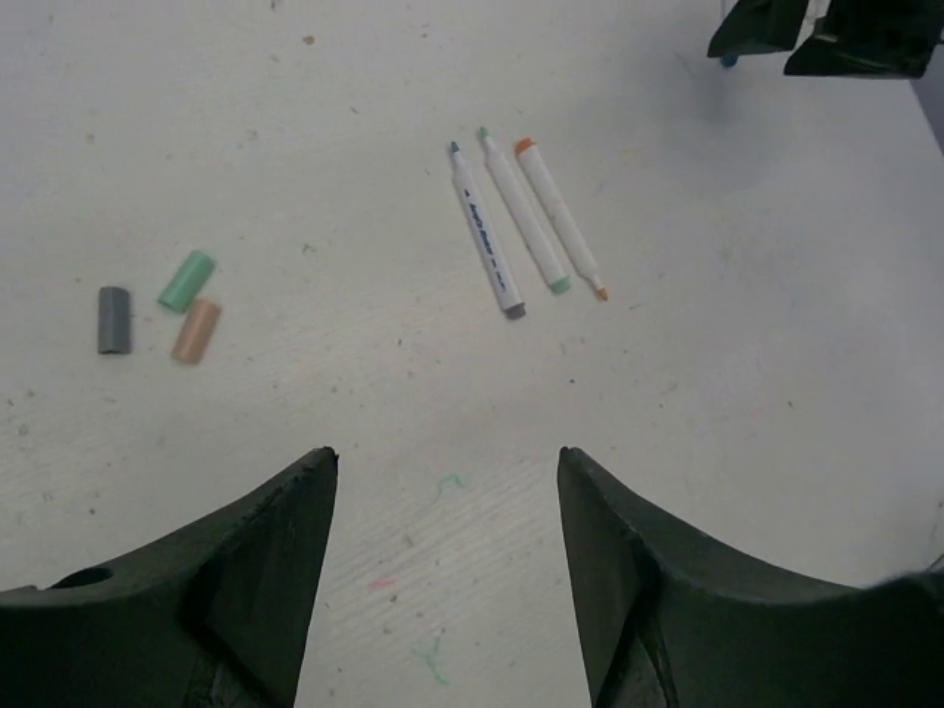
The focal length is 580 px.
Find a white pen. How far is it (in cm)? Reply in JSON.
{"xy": [493, 258], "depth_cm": 33.6}
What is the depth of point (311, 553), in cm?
12.4
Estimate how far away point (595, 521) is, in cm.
10.6
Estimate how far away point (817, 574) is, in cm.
39.4
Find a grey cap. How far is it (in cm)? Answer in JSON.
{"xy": [112, 298], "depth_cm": 26.1}
